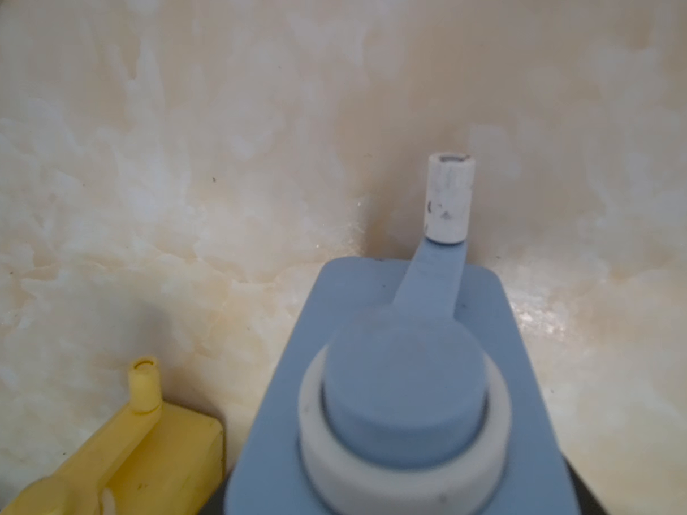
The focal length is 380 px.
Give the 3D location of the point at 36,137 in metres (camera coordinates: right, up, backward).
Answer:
(-0.116, 0.044, -0.161)

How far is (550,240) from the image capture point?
4.49 inches

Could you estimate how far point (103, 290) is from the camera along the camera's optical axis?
0.18 m

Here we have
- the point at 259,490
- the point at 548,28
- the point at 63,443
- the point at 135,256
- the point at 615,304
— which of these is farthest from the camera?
the point at 63,443

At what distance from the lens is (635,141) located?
0.314 ft

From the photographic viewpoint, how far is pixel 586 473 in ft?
0.47

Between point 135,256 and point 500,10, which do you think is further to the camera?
point 135,256

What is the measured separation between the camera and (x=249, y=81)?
0.412ft

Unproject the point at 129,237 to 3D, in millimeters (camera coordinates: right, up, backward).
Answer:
(-85, 8, -167)

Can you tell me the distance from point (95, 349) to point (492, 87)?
20.4 centimetres

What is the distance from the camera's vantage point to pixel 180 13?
0.407ft

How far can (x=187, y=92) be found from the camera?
134 millimetres

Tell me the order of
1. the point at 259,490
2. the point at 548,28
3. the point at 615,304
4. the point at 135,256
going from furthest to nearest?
the point at 135,256
the point at 615,304
the point at 548,28
the point at 259,490

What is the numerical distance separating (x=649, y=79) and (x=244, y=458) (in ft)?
0.41

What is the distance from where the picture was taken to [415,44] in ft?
0.34

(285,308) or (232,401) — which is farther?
(232,401)

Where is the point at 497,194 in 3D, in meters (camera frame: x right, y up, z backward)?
(0.049, 0.019, -0.114)

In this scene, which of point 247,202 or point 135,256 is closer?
point 247,202

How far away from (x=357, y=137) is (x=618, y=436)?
139 millimetres

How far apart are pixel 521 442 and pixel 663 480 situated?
12.0 cm

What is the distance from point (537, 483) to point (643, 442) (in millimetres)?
107

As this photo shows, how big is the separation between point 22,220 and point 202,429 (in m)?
0.11

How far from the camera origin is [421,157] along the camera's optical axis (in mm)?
117
